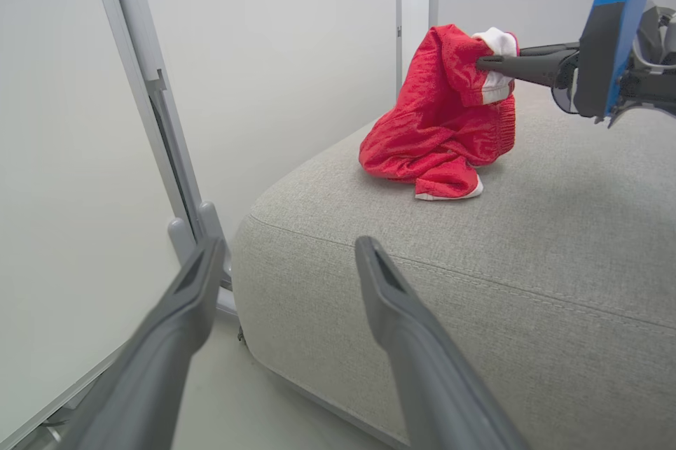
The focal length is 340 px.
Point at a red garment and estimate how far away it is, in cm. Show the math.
Position in the image: (444, 133)
Edge pixels: (404, 82), (511, 146)
Apparent size = √((511 − 404)² + (146 − 82)²) = 125 px
Actual size ≈ 12.3 cm
Depth = focal length × actual size ÷ apparent size = 340 × 12.3 ÷ 125 = 33.5 cm
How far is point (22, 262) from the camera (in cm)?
45.8
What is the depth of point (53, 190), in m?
0.477
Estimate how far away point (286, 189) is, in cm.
44.1
